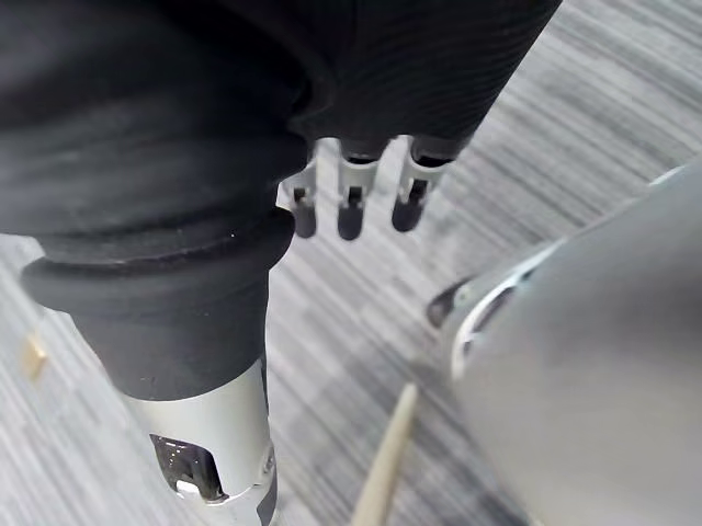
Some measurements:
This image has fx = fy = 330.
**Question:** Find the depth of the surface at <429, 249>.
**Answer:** 55.9 cm

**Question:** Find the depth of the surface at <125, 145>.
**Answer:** 3.6 cm

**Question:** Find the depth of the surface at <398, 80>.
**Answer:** 5.2 cm

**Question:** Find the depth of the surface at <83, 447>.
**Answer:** 83.9 cm

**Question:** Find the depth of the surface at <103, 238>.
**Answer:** 4.2 cm

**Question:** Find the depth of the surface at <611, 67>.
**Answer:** 49.3 cm

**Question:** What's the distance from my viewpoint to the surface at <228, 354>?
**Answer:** 6.1 cm

